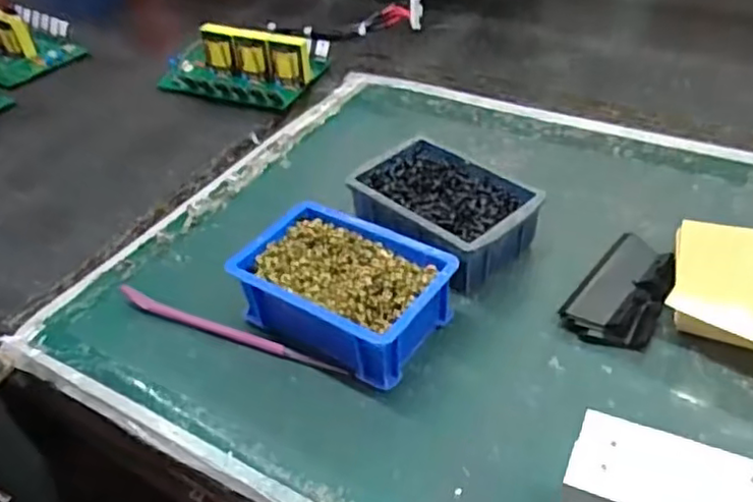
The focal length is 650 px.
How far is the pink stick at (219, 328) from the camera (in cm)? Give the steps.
Endpoints: (121, 290), (342, 374)
Physical span: about 17.9 cm
Span in the image = sqrt((342 - 121)^2 + (374 - 290)^2) = 236 px
Depth = focal length * physical span / span in the image = 650 * 17.9 / 236 = 49.3 cm
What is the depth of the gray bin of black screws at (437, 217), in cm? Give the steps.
Endpoints: (382, 154), (518, 256)
Physical span: about 14.3 cm
Span in the image = sqrt((518 - 382)^2 + (256 - 154)^2) = 170 px
Depth = focal length * physical span / span in the image = 650 * 14.3 / 170 = 54.7 cm
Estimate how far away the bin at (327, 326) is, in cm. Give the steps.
Endpoints: (253, 239), (434, 330)
Physical span: about 15.1 cm
Span in the image = sqrt((434 - 253)^2 + (330 - 239)^2) = 203 px
Depth = focal length * physical span / span in the image = 650 * 15.1 / 203 = 48.3 cm
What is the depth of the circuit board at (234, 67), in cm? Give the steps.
Endpoints: (176, 56), (316, 80)
Physical span: about 17.2 cm
Span in the image = sqrt((316 - 176)^2 + (80 - 56)^2) = 142 px
Depth = focal length * physical span / span in the image = 650 * 17.2 / 142 = 78.7 cm
